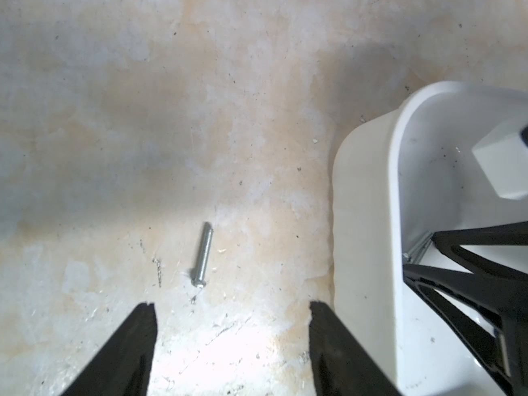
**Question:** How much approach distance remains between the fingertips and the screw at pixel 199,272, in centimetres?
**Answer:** Approx. 5.9 centimetres.

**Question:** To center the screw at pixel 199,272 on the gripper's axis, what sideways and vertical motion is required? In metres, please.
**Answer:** Left: 0.025 metres, then down: 0.046 metres.

